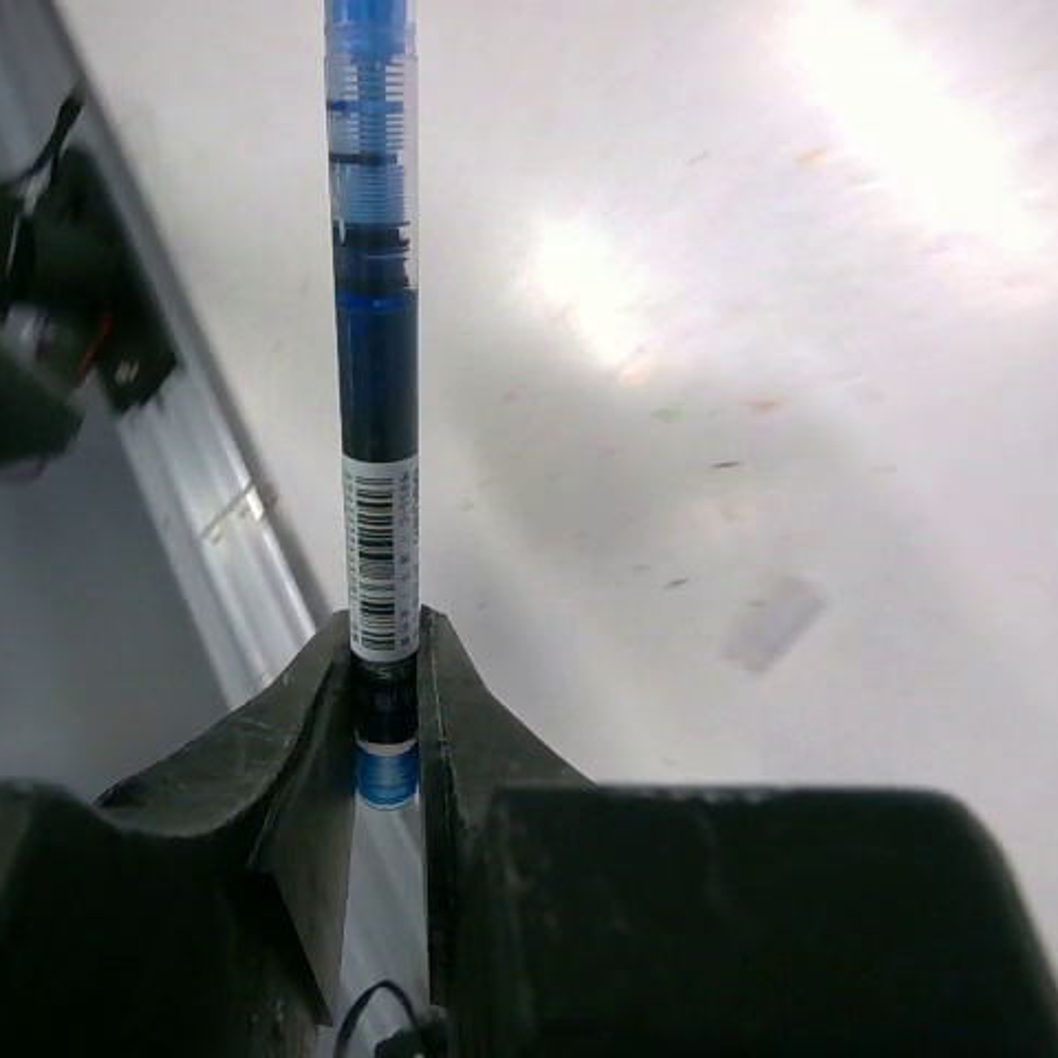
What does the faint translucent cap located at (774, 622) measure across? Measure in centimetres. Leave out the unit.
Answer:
2
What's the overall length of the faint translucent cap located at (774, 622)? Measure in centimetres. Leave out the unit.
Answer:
4
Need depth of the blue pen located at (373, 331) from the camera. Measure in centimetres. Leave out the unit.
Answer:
9
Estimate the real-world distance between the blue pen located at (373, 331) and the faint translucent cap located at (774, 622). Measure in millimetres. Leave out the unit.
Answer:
283
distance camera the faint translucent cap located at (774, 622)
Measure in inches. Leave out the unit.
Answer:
13
